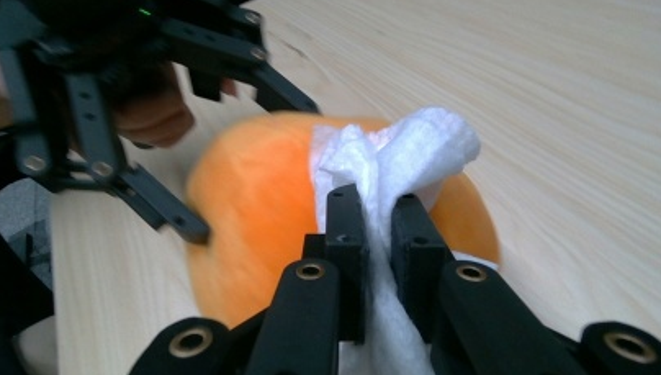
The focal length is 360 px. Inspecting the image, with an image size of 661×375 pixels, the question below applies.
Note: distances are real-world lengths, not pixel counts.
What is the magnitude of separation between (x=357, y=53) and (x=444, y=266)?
31.8 centimetres

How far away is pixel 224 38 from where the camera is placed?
0.545ft

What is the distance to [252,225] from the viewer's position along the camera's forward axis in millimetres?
112

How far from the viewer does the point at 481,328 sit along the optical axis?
0.173 ft

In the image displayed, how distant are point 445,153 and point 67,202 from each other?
30.9 centimetres

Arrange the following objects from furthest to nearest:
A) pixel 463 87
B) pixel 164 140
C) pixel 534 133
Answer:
pixel 463 87 → pixel 534 133 → pixel 164 140

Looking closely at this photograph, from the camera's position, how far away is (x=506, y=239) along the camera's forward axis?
194mm

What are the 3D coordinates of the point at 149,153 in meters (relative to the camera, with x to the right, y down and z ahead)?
(-0.158, -0.030, 0.311)

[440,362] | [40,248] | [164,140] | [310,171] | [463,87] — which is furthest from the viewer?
[40,248]

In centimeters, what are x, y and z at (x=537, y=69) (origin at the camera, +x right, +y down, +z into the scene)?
(16.7, -9.5, 28.4)

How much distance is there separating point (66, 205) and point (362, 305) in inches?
11.84

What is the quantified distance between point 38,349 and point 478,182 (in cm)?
36.6

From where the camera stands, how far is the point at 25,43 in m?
0.143

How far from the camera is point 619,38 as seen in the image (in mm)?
290

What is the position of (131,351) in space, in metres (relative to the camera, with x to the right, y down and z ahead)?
(-0.109, 0.089, 0.194)

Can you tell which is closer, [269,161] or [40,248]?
[269,161]

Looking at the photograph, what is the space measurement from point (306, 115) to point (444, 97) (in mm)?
174

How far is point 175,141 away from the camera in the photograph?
22.6cm

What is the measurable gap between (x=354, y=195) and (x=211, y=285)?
61mm

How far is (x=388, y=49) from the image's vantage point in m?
0.347

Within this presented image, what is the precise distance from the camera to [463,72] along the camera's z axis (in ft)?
0.982

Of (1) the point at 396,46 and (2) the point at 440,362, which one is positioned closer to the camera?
(2) the point at 440,362
